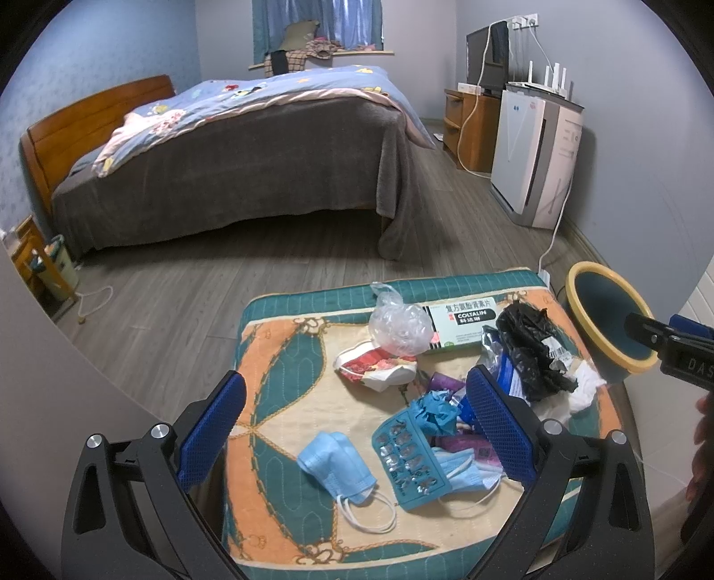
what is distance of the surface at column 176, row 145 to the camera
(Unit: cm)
68.0
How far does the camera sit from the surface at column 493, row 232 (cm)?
96.8
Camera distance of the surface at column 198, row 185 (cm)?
76.7
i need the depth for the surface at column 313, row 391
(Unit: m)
0.317
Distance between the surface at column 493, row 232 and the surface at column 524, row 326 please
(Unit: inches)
32.5
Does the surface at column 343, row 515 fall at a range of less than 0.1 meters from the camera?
no
